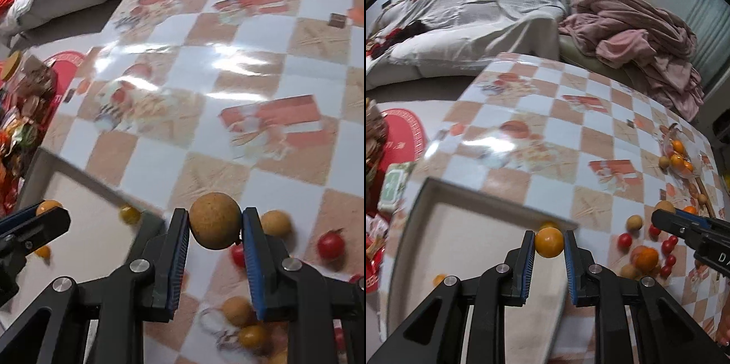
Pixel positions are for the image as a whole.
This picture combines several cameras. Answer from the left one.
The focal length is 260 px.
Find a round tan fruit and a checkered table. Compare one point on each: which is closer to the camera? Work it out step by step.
Round tan fruit: at (215, 220), depth ≈ 10.9 cm
Checkered table: at (241, 67), depth ≈ 26.5 cm
Depths: 10.9 < 26.5
Closer: round tan fruit
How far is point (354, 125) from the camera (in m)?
0.206
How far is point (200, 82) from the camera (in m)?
0.276
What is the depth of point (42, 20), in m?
1.554
